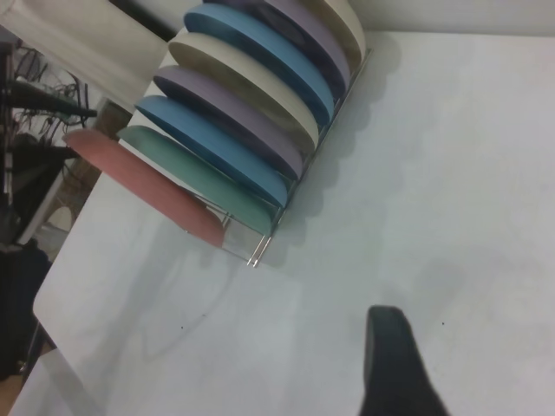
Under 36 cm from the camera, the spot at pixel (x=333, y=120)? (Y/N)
N
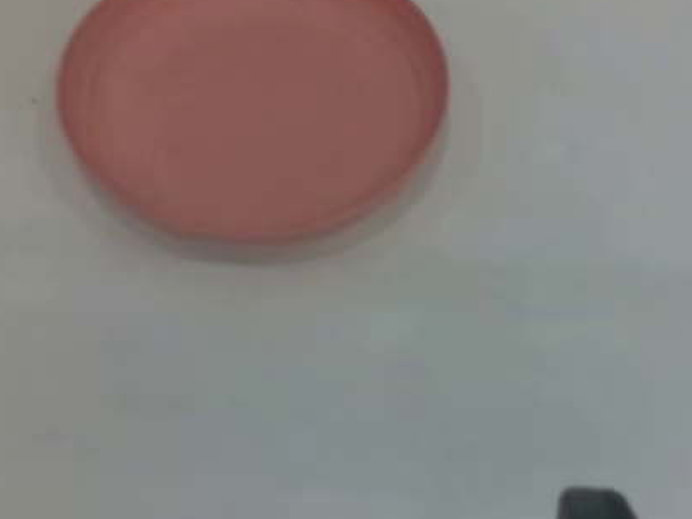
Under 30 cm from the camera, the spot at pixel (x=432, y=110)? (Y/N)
N
